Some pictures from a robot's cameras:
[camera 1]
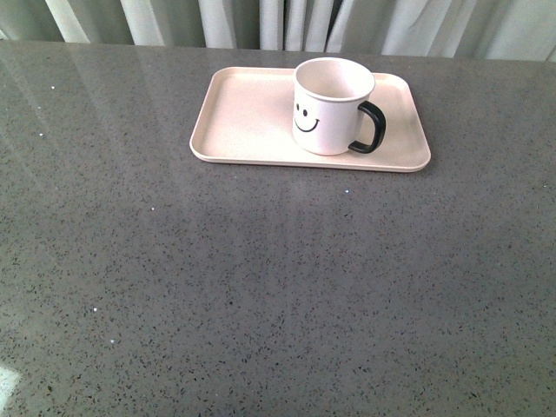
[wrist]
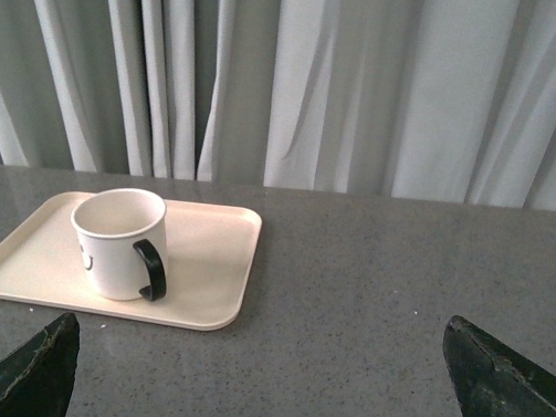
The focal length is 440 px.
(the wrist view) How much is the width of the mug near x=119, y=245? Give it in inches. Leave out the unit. 3.2
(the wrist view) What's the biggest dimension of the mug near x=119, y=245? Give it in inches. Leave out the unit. 4.7
